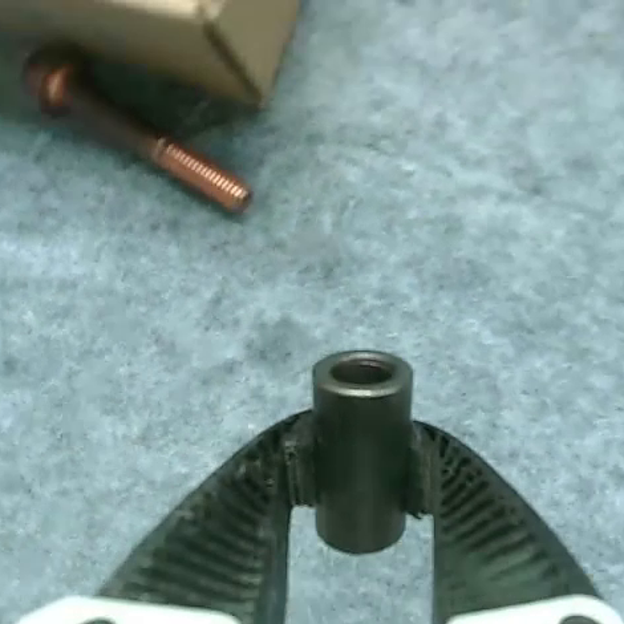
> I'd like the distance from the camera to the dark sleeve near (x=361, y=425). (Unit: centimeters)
10.5 cm
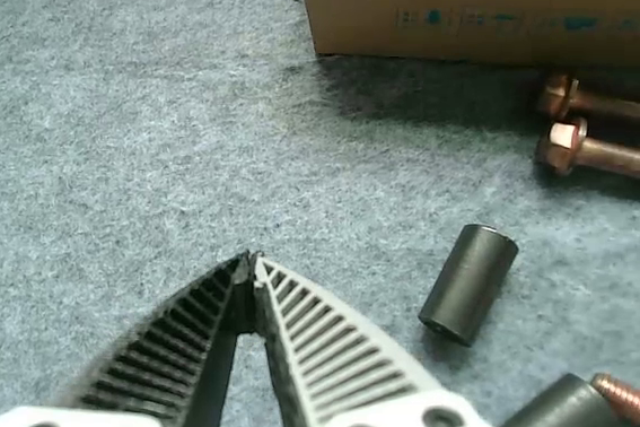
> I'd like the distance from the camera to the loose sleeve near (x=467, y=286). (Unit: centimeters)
15.1 cm
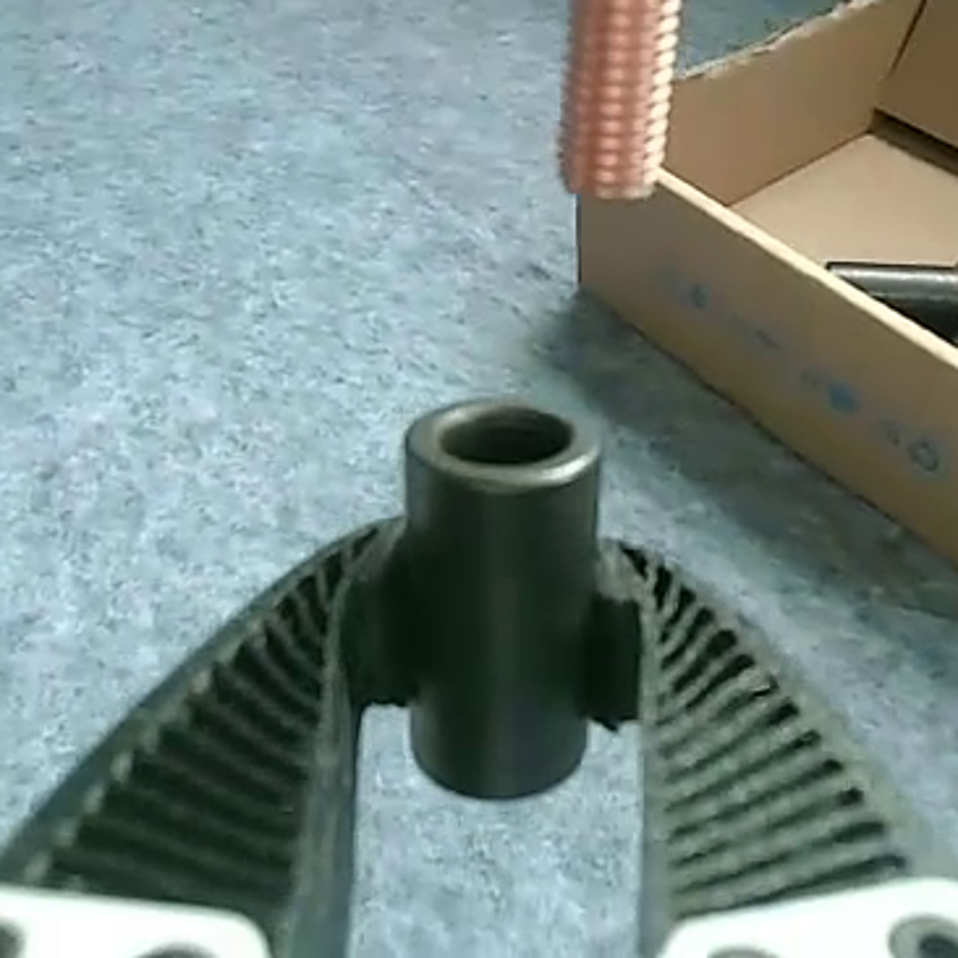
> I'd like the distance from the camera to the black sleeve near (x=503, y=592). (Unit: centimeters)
10.7 cm
